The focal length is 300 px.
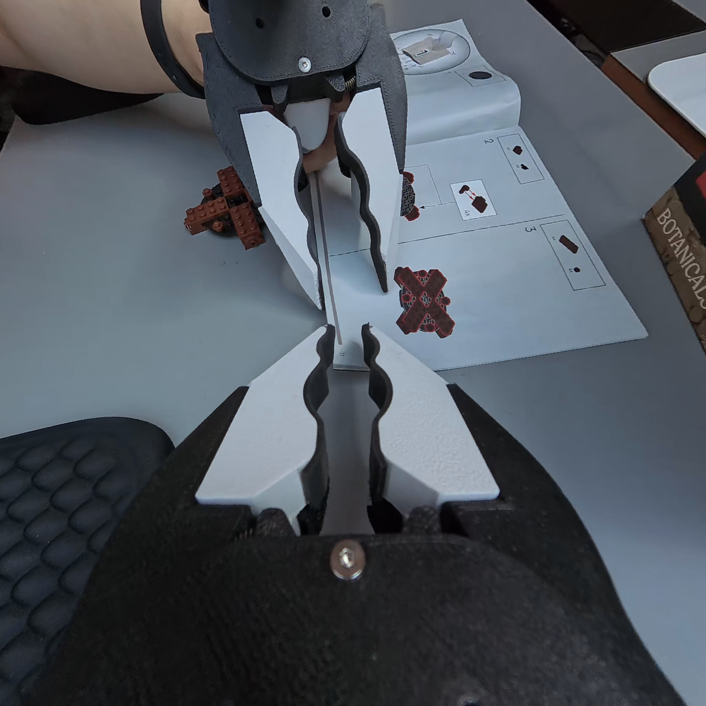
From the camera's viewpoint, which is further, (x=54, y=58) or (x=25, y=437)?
(x=54, y=58)

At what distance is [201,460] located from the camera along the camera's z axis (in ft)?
0.23

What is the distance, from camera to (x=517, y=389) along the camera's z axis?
161 mm

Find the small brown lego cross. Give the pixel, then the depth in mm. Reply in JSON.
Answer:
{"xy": [225, 214], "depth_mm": 227}

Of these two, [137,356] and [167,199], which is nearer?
[137,356]

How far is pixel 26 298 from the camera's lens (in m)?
0.22

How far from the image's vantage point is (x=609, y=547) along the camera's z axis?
13.0 cm

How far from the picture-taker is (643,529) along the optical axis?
13.1 centimetres

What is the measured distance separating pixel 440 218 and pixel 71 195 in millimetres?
325

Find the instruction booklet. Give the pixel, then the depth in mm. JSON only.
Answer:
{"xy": [496, 305], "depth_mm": 182}

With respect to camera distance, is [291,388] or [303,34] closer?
[291,388]

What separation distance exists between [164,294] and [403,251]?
172 millimetres

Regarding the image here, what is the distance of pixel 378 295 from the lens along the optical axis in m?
0.19

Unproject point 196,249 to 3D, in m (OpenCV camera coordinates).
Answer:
(-0.119, -0.079, 0.226)

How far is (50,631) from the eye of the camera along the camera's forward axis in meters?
0.12

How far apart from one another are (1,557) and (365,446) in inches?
6.86

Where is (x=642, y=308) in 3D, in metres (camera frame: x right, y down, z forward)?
(0.167, -0.026, 0.171)

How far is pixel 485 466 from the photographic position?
0.07 meters

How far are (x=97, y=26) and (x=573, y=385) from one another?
1.345 feet
